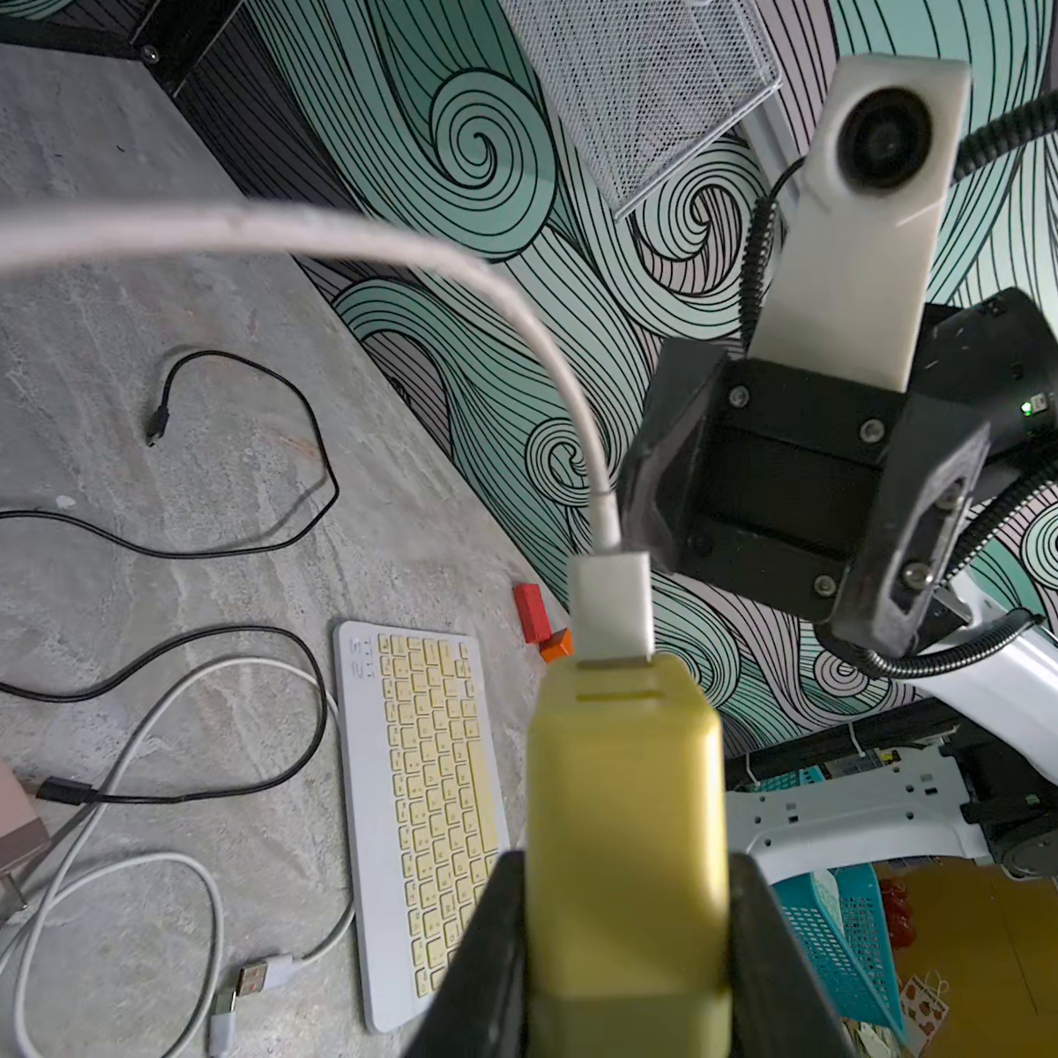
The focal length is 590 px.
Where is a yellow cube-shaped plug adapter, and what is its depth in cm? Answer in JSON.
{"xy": [627, 861], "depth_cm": 7.4}
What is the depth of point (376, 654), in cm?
45.7
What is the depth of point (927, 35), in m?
0.470
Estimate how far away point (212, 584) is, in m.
0.381
